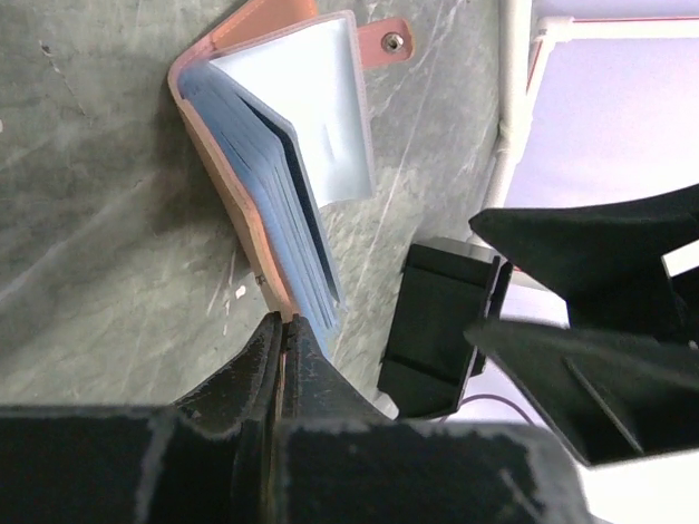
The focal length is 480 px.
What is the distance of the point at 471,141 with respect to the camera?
0.53m

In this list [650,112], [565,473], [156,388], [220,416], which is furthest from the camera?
[650,112]

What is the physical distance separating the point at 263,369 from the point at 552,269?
195mm

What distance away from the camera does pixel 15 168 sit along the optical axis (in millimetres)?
118

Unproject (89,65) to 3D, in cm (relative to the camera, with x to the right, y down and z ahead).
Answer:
(-7.3, -5.5, 12.9)

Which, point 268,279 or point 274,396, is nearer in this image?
point 274,396

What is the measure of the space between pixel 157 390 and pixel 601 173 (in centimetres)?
70.9

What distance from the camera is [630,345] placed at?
0.18m

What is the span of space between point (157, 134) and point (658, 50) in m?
0.74

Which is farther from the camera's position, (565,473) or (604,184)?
(604,184)

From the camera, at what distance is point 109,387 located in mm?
167

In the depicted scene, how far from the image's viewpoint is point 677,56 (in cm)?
66.3

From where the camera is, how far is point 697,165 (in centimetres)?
66.9

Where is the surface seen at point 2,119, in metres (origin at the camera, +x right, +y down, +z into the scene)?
(-0.086, -0.036, 0.112)

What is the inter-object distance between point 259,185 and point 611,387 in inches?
6.10

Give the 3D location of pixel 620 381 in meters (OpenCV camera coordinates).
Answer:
(0.102, 0.045, 0.190)

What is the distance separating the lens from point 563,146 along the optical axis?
0.73 meters

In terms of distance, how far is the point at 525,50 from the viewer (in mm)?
528

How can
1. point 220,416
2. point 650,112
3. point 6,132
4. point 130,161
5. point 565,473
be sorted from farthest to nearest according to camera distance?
1. point 650,112
2. point 130,161
3. point 6,132
4. point 220,416
5. point 565,473

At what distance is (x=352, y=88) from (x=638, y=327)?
0.17 m

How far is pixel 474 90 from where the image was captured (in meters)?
0.49

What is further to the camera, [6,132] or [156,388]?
[156,388]

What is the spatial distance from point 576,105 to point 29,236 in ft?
2.48
